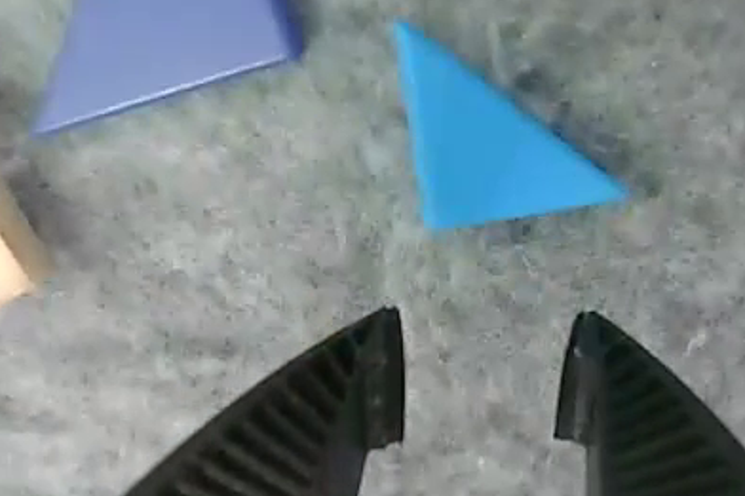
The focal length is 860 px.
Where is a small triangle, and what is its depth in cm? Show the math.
Pixel: (489, 162)
Opposite edges: (426, 221), (515, 105)
Apparent span = √((515 - 426)² + (221 - 105)²) = 146 px
Real span ≈ 2.4 cm
Distance = focal length × real span / apparent span = 860 × 2.4 / 146 = 14.1 cm
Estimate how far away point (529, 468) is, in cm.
16.9
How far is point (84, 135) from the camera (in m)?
0.15
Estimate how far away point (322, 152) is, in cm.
15.0
